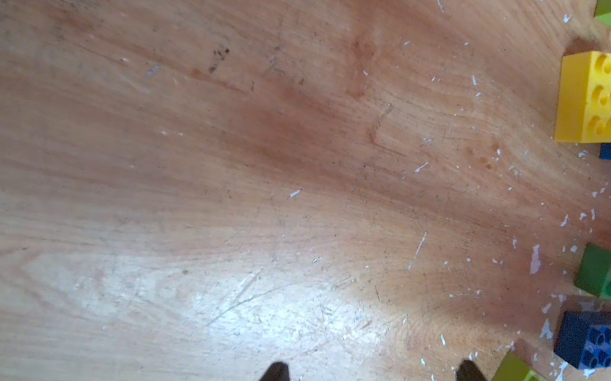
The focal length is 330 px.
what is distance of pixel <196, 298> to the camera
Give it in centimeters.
15.5 cm.

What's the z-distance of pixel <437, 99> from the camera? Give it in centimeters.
16.2 cm.

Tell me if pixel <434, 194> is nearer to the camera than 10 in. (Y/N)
Y.

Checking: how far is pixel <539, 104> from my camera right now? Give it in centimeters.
17.6 cm.

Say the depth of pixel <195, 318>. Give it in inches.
6.1 in.

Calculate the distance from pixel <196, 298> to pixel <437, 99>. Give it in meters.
0.144 m.

